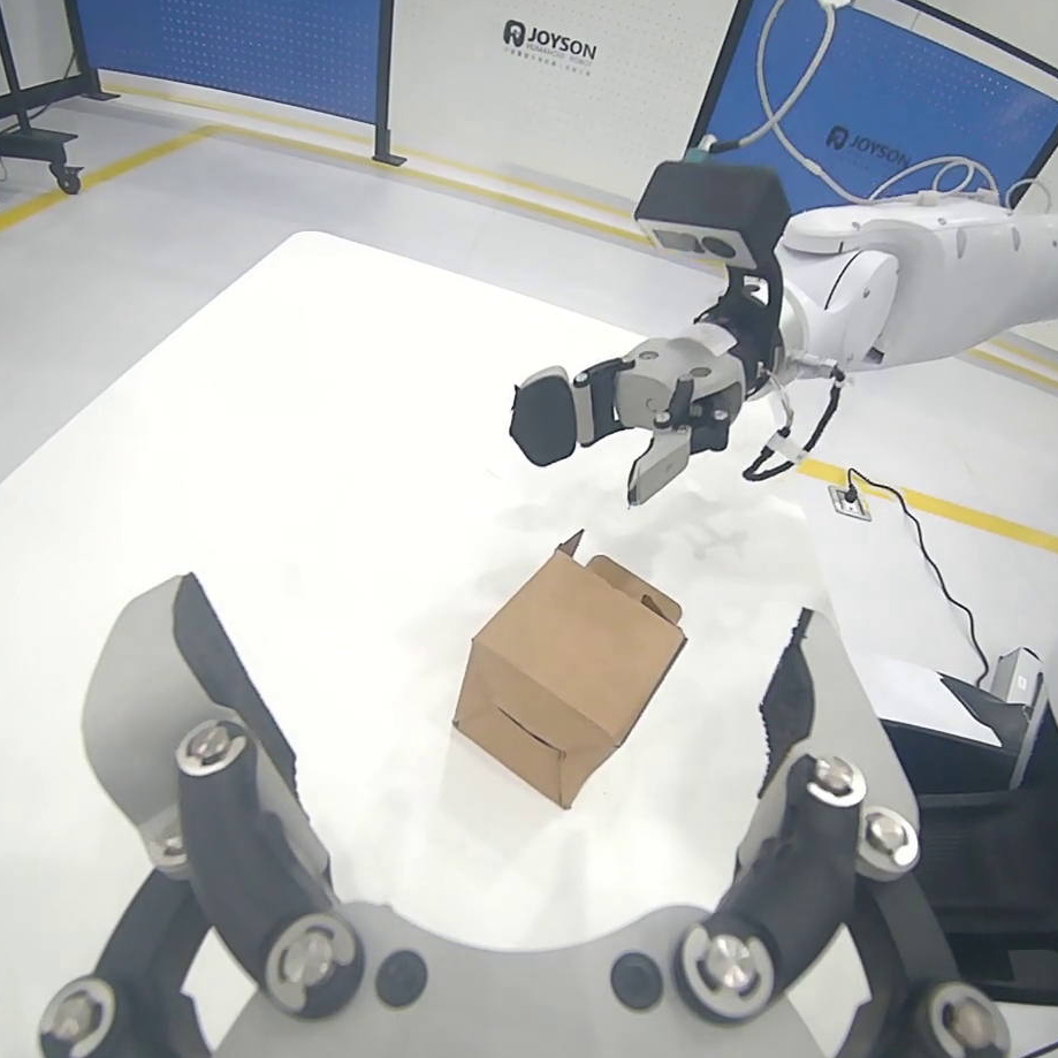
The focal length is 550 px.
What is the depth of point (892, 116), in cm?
222.2
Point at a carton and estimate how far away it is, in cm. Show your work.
Position in the image: (565, 687)
Edge pixels: (494, 615), (636, 719)
Size in the image = sqrt((636 - 494)^2 + (719 - 615)^2) = 176 px
Real size: about 7.7 cm
Distance = focal length * real size / size in the image = 550 * 7.7 / 176 = 24.1 cm
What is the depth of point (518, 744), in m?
0.278
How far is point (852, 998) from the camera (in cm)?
26.7
